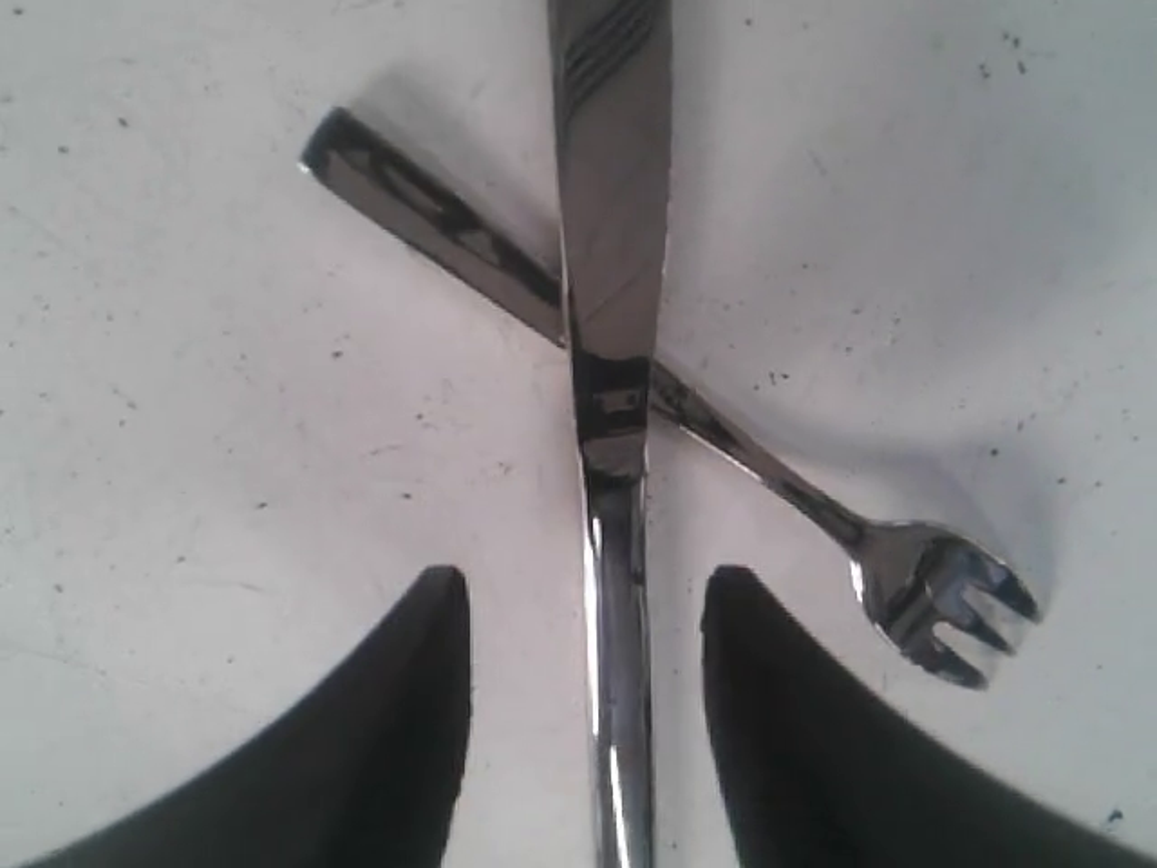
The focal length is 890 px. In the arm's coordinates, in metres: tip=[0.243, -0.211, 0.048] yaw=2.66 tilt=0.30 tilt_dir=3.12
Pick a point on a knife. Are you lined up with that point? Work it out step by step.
Knife: pixel (608, 44)
Where the gripper would land: (547, 561)
Error right in the picture ≈ 0.008 m
Error up in the picture ≈ 0.077 m
Picture right, in the arm's axes = (cos(yaw), sin(yaw)) = (cos(2.66), sin(2.66)) = (-0.886, 0.463)
Picture up, in the arm's axes = (-sin(yaw), cos(yaw)) = (-0.463, -0.886)
Move = error right × picture right + error up × picture up = 0.008 × (-0.886, 0.463) + 0.077 × (-0.463, -0.886) = (-0.043, -0.065) m
New position = tip + move = (0.243, -0.211) + (-0.043, -0.065) = (0.200, -0.276) m
Distance to move = √((-0.043)² + (-0.065)²) = 0.078 m
Lined up (within 0.02 m)? 0.078 ≥ 0.02, so no
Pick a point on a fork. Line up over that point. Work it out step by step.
Fork: pixel (917, 570)
Where the gripper would land: (547, 561)
Error right in the picture ≈ 0.068 m
Error up in the picture ≈ -0.009 m
Picture right, in the arm's axes = (cos(yaw), sin(yaw)) = (cos(2.66), sin(2.66)) = (-0.886, 0.463)
Picture up, in the arm's axes = (-sin(yaw), cos(yaw)) = (-0.463, -0.886)
Move = error right × picture right + error up × picture up = 0.068 × (-0.886, 0.463) + (-0.009) × (-0.463, -0.886) = (-0.056, 0.039) m
New position = tip + move = (0.243, -0.211) + (-0.056, 0.039) = (0.187, -0.172) m
Distance to move = √((-0.056)² + 0.039²) = 0.068 m
Lined up before moving (within 0.02 m)? 0.068 ≥ 0.02, so no
